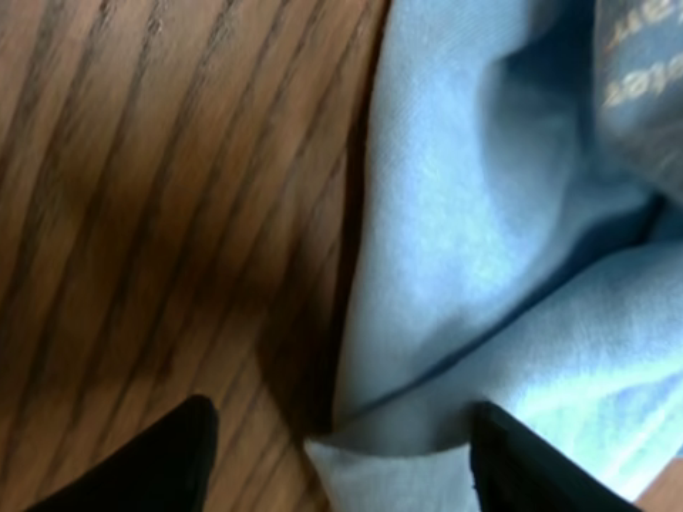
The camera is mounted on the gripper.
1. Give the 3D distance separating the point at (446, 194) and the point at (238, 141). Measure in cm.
4.6 cm
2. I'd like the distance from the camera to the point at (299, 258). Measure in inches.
Depth: 4.2 in.
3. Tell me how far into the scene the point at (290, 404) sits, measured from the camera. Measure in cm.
Approximately 11.8 cm.
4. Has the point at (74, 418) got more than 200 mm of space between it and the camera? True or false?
False.
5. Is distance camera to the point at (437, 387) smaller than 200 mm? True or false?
True.
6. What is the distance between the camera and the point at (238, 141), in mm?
97 mm from the camera.
